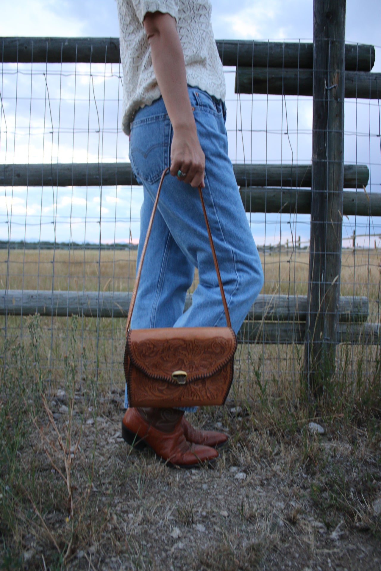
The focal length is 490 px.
how big is the brown cowboy boot @ (164, 436) lengthwise
That's around 0.3 metres.
In the real world, how wide is the tooled leather purse @ (178, 353)?
I'd put it at 0.3 metres.
How big is the tooled leather purse @ (178, 353) along its longest side?
It comes to about 0.6 metres.
